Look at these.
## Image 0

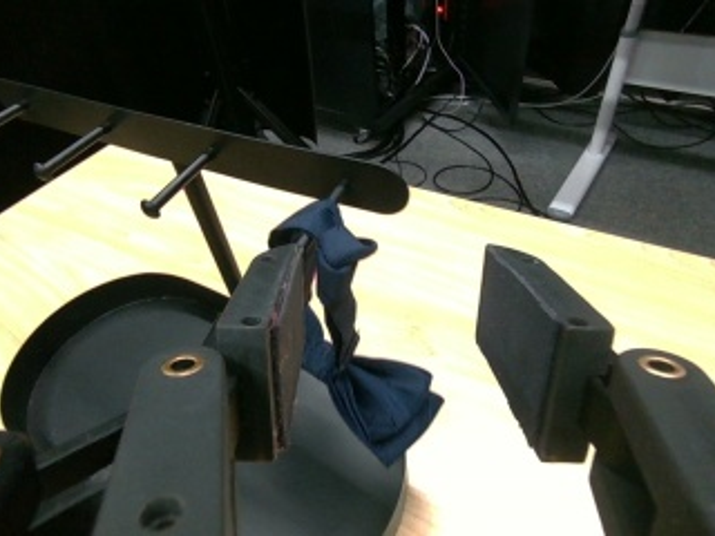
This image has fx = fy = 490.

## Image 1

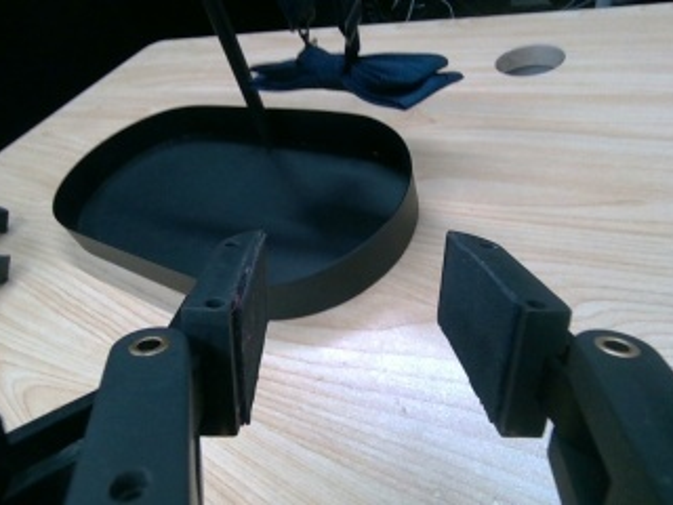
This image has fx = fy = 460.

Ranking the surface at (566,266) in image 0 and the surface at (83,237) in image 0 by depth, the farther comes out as the surface at (83,237) in image 0.
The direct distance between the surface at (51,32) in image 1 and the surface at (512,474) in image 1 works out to 44.1 in.
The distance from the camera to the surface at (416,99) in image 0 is 69.5 in.
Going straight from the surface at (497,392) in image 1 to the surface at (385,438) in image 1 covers 4.7 in.
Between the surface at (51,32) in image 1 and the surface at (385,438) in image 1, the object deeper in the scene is the surface at (51,32) in image 1.
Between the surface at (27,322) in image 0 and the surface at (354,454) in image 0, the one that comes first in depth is the surface at (354,454) in image 0.
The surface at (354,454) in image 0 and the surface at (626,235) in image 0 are 50.2 in apart.
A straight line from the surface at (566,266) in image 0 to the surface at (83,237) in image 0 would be 17.9 in long.
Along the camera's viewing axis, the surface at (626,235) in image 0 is 51.9 in out.
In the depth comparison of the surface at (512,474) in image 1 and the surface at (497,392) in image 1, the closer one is the surface at (497,392) in image 1.
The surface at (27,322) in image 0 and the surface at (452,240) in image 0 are 14.6 in apart.
